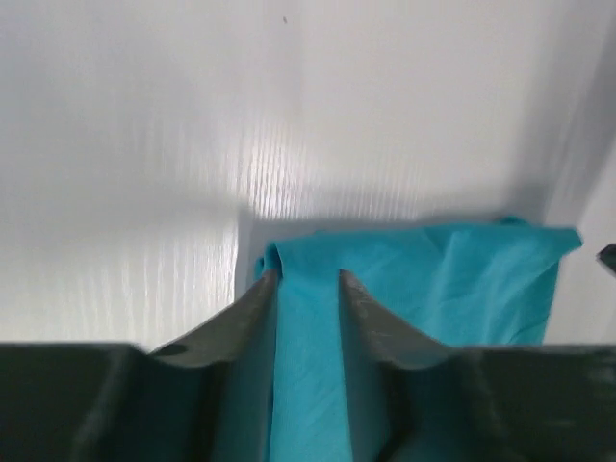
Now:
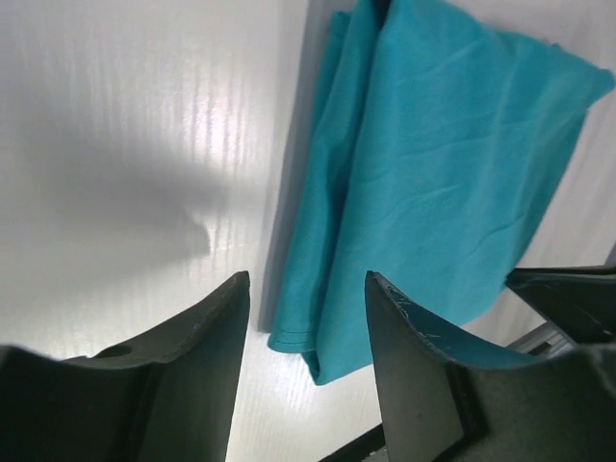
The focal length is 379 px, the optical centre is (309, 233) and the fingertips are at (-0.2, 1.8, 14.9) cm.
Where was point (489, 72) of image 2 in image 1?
[412, 273]
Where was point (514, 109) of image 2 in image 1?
[457, 285]
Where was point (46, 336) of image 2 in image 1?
out of view
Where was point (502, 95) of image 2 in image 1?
[439, 285]
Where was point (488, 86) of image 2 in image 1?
[412, 284]
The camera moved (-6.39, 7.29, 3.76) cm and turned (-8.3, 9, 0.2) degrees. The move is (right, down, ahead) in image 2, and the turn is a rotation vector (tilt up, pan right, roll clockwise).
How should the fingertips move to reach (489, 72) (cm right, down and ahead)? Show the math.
Match in image 1: (412, 273)
Lens distortion: small
With the camera's turn undone = (412, 273) rotated by (8.3, -9, -0.2) degrees = (350, 217)
Disparity in y = 217 - 72 = 145 px
Pixels from centre = 217 - 233 = -16 px
Depth = (focal length * move down - pixels from centre * move ahead) / disparity = (379 * 7.29 - (-16) * 3.76) / 145 = (2762.91 - (-60.16)) / 145 = 2823.07 / 145 = 19.5 cm
Right of the camera = (x - centre x) * depth / focal length = (489 - 309) * 19.5 / 379 = 9.3 cm
Down from the camera = (y - centre y) * depth / focal length = (72 - 233) * 19.5 / 379 = -8.3 cm
From the fingertips = (right, down, depth) - fingertips = (9.3, -8.3, 19.5) - (-0.2, 1.8, 14.9) = (9.5, -10.1, 4.6) cm
Is that point where the fingertips would close? no
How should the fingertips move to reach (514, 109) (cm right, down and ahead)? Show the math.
Match in image 1: (457, 285)
Lens distortion: small
With the camera's turn undone = (457, 285) rotated by (8.3, -9, -0.2) degrees = (391, 228)
Disparity in x = 391 - 514 = -123 px
Pixels from centre = 391 - 309 = 82 px
Depth = (focal length * move right - pixels from centre * move ahead) / disparity = (379 * (-6.39) - 82 * 3.76) / (-123) = (-2421.81 - 308.32) / (-123) = -2730.13 / (-123) = 22.2 cm
Right of the camera = (x - centre x) * depth / focal length = (514 - 309) * 22.2 / 379 = 12.0 cm
Down from the camera = (y - centre y) * depth / focal length = (109 - 233) * 22.2 / 379 = -7.3 cm
From the fingertips = (right, down, depth) - fingertips = (12.0, -7.3, 22.2) - (-0.2, 1.8, 14.9) = (12.2, -9.1, 7.3) cm
Is that point where the fingertips would close? no
